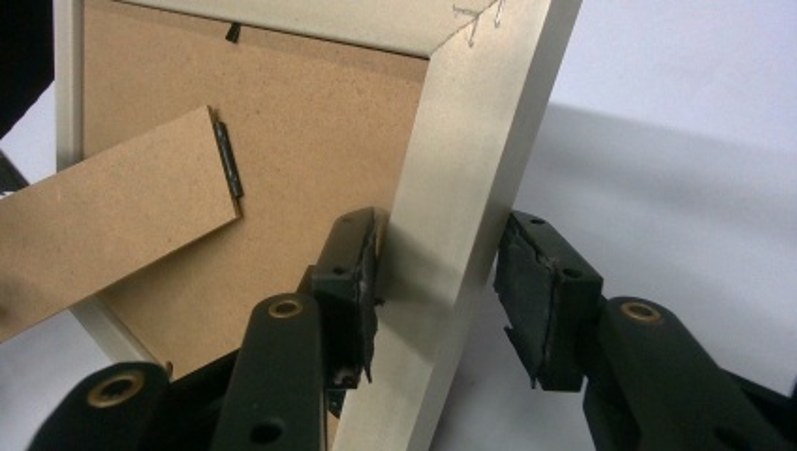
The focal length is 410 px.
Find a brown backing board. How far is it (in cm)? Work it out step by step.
Pixel: (106, 217)
Endpoints: (75, 166), (128, 273)
Apparent span = √((128 - 75)² + (273 - 166)²) = 119 px
Physical span ≈ 5.2 cm
Depth = focal length · physical span / apparent span = 410 · 5.2 / 119 = 17.9 cm
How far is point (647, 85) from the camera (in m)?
0.192
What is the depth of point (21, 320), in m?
0.179
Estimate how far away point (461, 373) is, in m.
0.168
